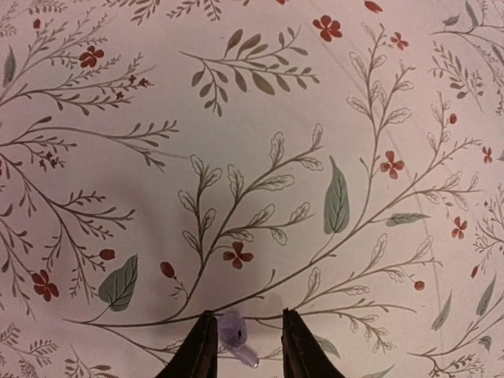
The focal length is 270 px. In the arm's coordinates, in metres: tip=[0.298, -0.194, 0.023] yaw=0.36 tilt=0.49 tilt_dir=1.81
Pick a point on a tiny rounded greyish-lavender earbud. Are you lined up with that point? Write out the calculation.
Tiny rounded greyish-lavender earbud: pixel (233, 335)
Spot straight below the gripper: (247, 300)
Offset right in the picture: about -0.007 m
Offset up in the picture: about -0.019 m
Picture right, in the arm's axes = (cos(yaw), sin(yaw)) = (cos(0.36), sin(0.36)) = (0.936, 0.352)
Picture up, in the arm's axes = (-sin(yaw), cos(yaw)) = (-0.352, 0.936)
Move = offset right * picture right + offset up * picture up = -0.007 * (0.936, 0.352) + (-0.019) * (-0.352, 0.936) = (0.000, -0.020) m
New position = tip + move = (0.298, -0.194) + (0.000, -0.020) = (0.298, -0.214) m
Distance to move = sqrt(0.000^2 + (-0.020)^2) = 0.02000 m
Lined up (within 0.02 m)? 0.02000 >= 0.02, so no
